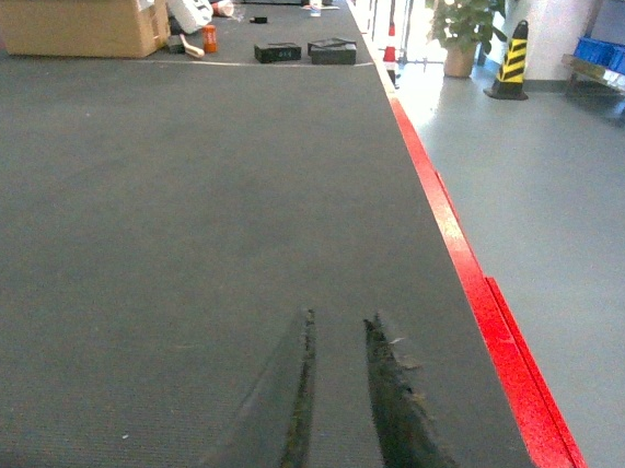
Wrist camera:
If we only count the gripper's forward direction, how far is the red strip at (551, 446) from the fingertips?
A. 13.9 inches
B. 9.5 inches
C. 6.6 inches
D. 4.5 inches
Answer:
D
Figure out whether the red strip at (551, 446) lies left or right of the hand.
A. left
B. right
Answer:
B
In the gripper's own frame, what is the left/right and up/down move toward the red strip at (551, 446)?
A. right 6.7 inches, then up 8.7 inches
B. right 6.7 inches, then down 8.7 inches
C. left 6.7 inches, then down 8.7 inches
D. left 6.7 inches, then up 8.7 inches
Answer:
B
